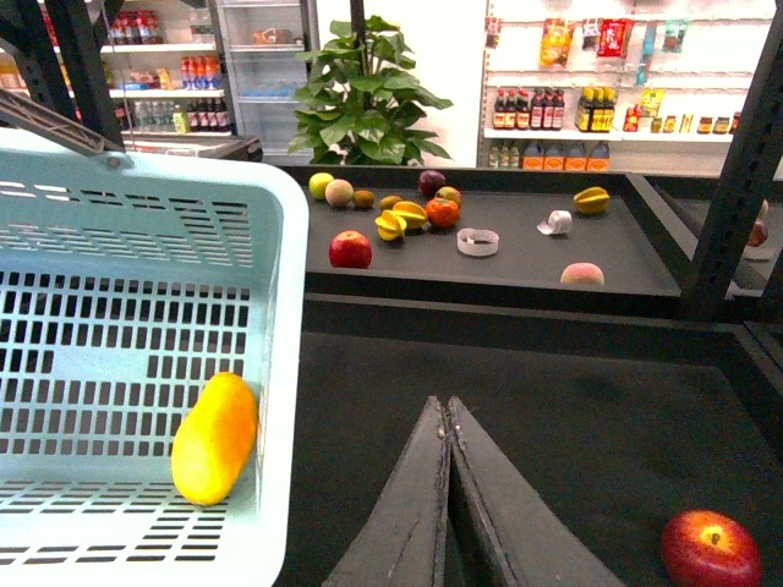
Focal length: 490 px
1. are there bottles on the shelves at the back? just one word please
yes
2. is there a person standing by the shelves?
no, nobody's there
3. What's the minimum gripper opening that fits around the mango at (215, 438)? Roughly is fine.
About 6 cm
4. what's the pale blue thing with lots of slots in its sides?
a plastic basket
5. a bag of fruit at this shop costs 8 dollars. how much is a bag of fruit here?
8 dollars
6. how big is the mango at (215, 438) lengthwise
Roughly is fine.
About 11 cm
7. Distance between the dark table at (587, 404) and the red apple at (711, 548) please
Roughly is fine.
About 27 cm
